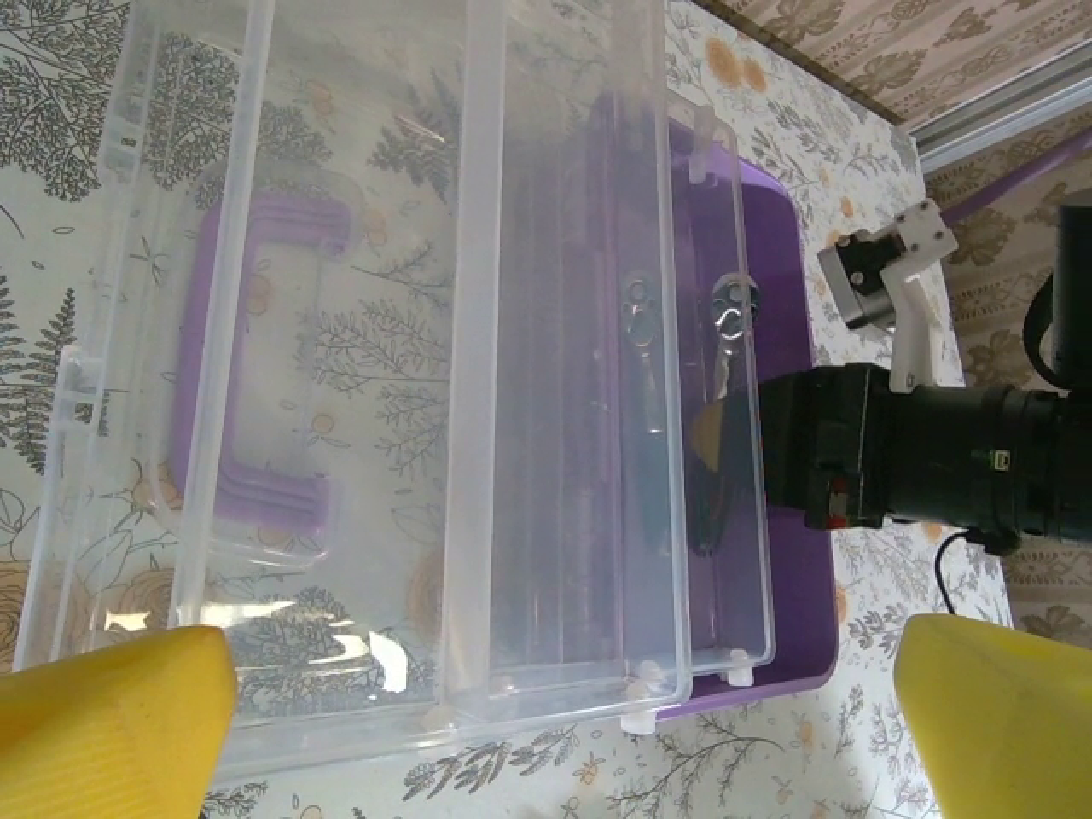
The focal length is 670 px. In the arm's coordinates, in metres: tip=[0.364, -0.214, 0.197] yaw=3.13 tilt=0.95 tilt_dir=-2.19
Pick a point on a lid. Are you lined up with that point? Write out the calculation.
Lid: pixel (365, 427)
Where the gripper would land, going straight down: (240, 626)
Gap right in the picture: about 0.039 m
Gap up in the picture: about 0.076 m
Picture right, in the arm's axes = (cos(yaw), sin(yaw)) = (cos(3.13), sin(3.13)) = (-1.000, 0.012)
Picture up, in the arm's axes = (-sin(yaw), cos(yaw)) = (-0.012, -1.000)
Move = gap right * picture right + gap up * picture up = 0.039 * (-1.000, 0.012) + 0.076 * (-0.012, -1.000) = (-0.040, -0.076) m
Target = tip + move = (0.364, -0.214) + (-0.040, -0.076) = (0.324, -0.290) m
Length of the move = sqrt((-0.040)^2 + (-0.076)^2) = 0.086 m
Lined up (within 0.02 m)? 0.086 >= 0.02, so no
